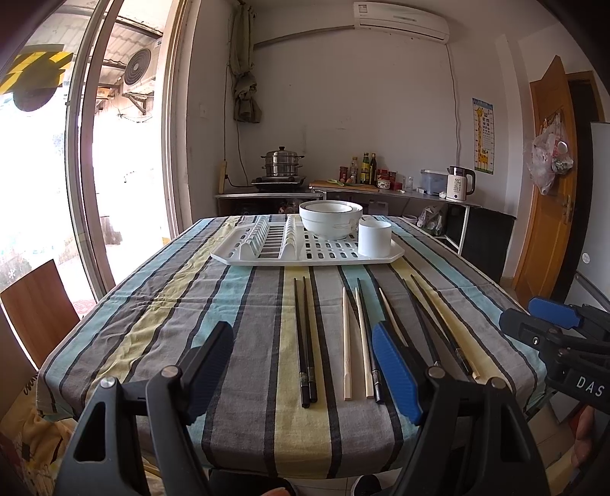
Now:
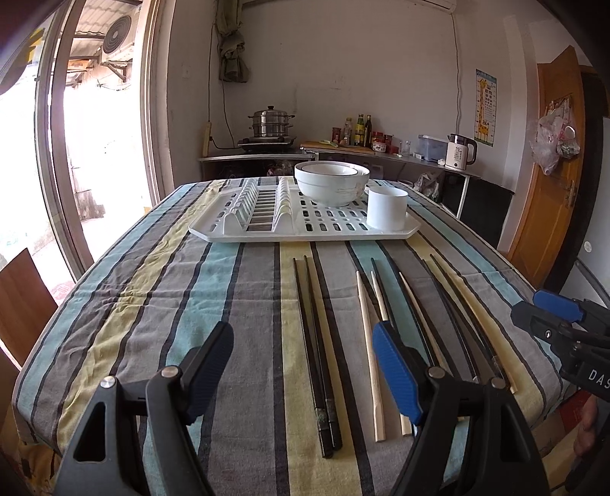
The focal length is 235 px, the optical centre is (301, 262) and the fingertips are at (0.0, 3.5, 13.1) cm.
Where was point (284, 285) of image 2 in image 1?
[285, 296]
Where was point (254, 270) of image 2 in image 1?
[263, 286]
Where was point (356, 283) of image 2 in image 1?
[341, 295]
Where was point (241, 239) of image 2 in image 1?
[253, 263]
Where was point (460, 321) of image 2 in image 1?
[429, 324]
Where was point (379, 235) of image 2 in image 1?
[366, 260]
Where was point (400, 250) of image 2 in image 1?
[384, 272]
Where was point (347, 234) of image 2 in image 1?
[340, 260]
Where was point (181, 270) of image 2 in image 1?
[205, 284]
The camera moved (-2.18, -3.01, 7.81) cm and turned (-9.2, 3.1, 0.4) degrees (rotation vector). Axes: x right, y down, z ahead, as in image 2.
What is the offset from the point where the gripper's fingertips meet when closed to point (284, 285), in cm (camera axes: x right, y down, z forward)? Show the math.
Match in image 1: (285, 296)
Lens distortion: small
Without the rotation = (285, 296) rotated by (9.2, -3.1, -0.4) degrees = (272, 258)
Shift in y = 258 − 285 = -27 px
Pixels from centre = 258 − 262 = -4 px
Depth = (focal length × move down − pixels from centre × move ahead) / shift = (235 × (-3.01) − (-4) × 7.81) / (-27) = (-707.35 − (-31.24)) / (-27) = -676.11 / (-27) = 25.0 cm
Right of the camera = (x − centre x) × depth / focal length = (284 − 301) × 25.0 / 235 = -1.8 cm
Down from the camera = (y − centre y) × depth / focal length = (285 − 262) × 25.0 / 235 = 2.4 cm
From the fingertips = (right, down, depth) − fingertips = (-1.8, 2.4, 25.0) − (0.0, 3.5, 13.1) = (-1.8, -1.1, 11.9) cm
Between the fingers? no
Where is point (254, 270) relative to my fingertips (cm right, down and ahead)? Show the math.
Match in image 1: (263, 286)
Lens distortion: small
Without the rotation = (263, 286) rotated by (9.2, -3.1, -0.4) degrees = (250, 249)
Shift in y = 249 − 270 = -21 px
Pixels from centre = 249 − 262 = -13 px
Depth = (focal length × move down − pixels from centre × move ahead) / shift = (235 × (-3.01) − (-13) × 7.81) / (-21) = (-707.35 − (-101.53)) / (-21) = -605.82 / (-21) = 28.8 cm
Right of the camera = (x − centre x) × depth / focal length = (254 − 301) × 28.8 / 235 = -5.8 cm
Down from the camera = (y − centre y) × depth / focal length = (270 − 262) × 28.8 / 235 = 1.0 cm
From the fingertips = (right, down, depth) − fingertips = (-5.8, 1.0, 28.8) − (0.0, 3.5, 13.1) = (-5.8, -2.5, 15.7) cm
Between the fingers? no
